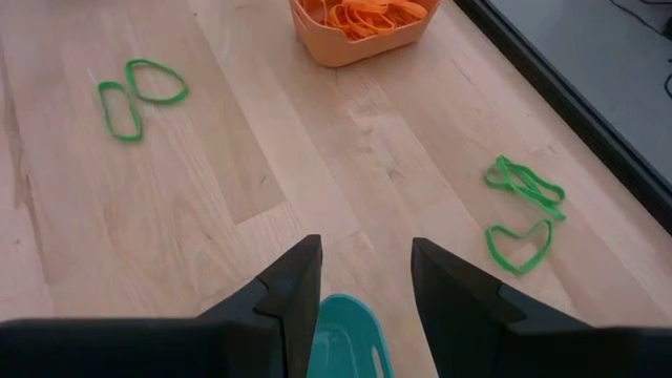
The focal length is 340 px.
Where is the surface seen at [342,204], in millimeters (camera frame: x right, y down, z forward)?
(4, 13, 297)

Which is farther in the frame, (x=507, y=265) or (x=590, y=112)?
(x=590, y=112)

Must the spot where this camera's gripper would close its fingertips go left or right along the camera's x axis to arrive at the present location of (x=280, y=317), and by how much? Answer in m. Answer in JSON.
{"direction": "left", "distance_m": 0.020}

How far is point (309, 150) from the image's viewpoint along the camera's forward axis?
318 mm

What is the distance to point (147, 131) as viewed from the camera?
313 millimetres

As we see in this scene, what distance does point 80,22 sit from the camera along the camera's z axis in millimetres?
364

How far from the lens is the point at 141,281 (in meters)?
0.26

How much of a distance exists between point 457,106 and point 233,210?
246 millimetres

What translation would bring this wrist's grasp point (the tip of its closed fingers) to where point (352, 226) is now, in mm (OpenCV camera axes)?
(2, 13, 180)

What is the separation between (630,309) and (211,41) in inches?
18.29

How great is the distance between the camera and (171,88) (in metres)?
0.34

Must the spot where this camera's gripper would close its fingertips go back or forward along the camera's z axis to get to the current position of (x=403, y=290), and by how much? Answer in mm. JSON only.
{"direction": "forward", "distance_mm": 160}

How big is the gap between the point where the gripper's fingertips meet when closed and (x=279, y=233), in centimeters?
18.3

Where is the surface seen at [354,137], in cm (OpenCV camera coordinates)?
(1.6, -5.0, 32.8)

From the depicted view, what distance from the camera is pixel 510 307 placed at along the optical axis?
63mm

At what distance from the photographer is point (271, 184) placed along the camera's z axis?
0.30 meters

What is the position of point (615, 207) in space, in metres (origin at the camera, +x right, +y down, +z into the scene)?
(0.260, 0.017, 0.315)

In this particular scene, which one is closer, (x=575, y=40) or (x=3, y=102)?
(x=3, y=102)

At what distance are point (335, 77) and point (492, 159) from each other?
179 millimetres

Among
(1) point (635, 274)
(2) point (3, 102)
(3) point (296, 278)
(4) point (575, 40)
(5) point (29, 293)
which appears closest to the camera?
(3) point (296, 278)

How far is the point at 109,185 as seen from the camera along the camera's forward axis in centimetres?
28.8

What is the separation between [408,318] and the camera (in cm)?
26.0

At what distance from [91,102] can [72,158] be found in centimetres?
6.1

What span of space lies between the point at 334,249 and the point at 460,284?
21.0 centimetres

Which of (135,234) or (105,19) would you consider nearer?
(135,234)

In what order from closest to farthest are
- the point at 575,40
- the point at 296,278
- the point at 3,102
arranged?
the point at 296,278 < the point at 3,102 < the point at 575,40

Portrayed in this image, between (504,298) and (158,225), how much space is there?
27.7 centimetres
